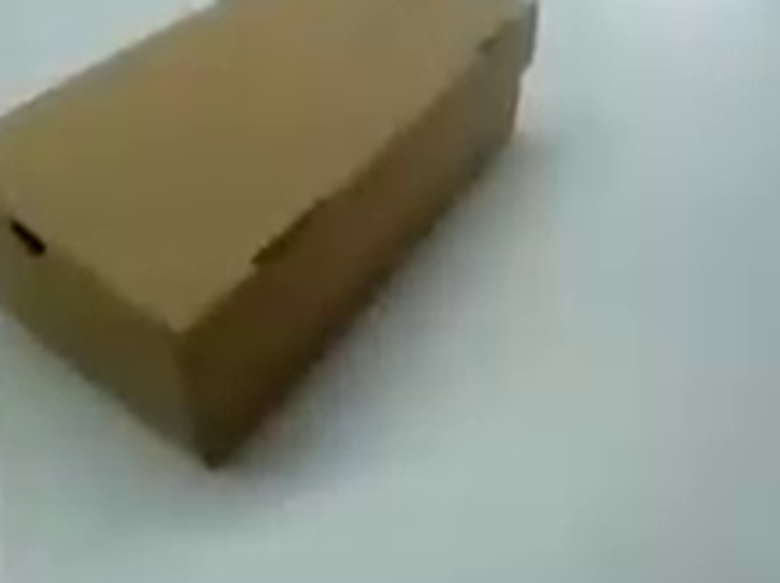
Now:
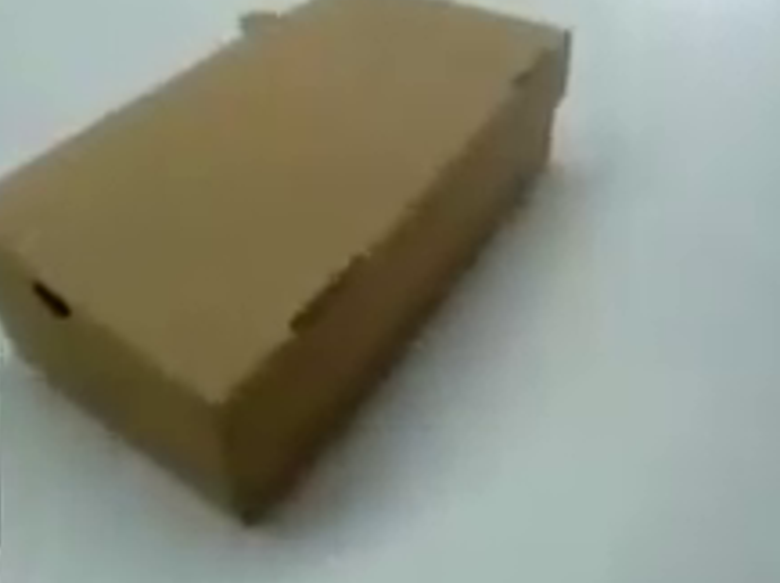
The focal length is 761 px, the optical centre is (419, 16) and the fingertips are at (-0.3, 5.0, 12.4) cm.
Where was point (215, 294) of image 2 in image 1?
[184, 234]
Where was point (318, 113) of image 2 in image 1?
[286, 71]
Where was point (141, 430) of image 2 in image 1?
[106, 370]
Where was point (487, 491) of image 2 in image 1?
[445, 440]
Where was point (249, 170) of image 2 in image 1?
[219, 122]
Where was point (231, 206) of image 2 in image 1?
[201, 154]
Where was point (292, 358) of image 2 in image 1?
[256, 290]
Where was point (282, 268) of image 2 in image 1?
[248, 212]
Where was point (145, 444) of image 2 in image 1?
[109, 383]
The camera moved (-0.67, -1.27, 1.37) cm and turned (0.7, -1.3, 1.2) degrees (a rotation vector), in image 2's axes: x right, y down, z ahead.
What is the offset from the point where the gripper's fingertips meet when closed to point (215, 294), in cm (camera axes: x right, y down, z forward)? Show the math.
Match in image 1: (184, 234)
Lens distortion: too large to triangulate
Estimated depth ≈ 23.9 cm
Right of the camera ≈ -6.9 cm
Down from the camera ≈ 9.4 cm
Offset = (right, down, depth) − fingertips = (-6.9, 9.4, 23.9) − (-0.3, 5.0, 12.4) = (-6.6, 4.4, 11.5) cm
If I closed now, would that point be between the fingertips? no
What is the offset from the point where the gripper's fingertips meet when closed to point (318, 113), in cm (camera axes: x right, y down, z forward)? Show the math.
Match in image 1: (286, 71)
Lens distortion: small
Corrected for the turn = (286, 71) rotated by (-0.7, 1.3, -1.2) degrees = (305, 83)
Shift in y = 83 − 113 = -30 px
Pixels from centre = 83 − 16 = 67 px
Depth = (focal length × move down − pixels from centre × move ahead) ÷ shift = (761 × (-1.27) − 67 × 1.37) ÷ (-30) = (-966.47 − 91.79) ÷ (-30) = -1058.26 ÷ (-30) = 35.3 cm
Right of the camera = (x − centre x) × depth ÷ focal length = (318 − 419) × 35.3 ÷ 761 = -4.7 cm
Down from the camera = (y − centre y) × depth ÷ focal length = (113 − 16) × 35.3 ÷ 761 = 4.5 cm
Offset = (right, down, depth) − fingertips = (-4.7, 4.5, 35.3) − (-0.3, 5.0, 12.4) = (-4.4, -0.5, 22.9) cm
If I closed now, would that point be between the fingertips? no
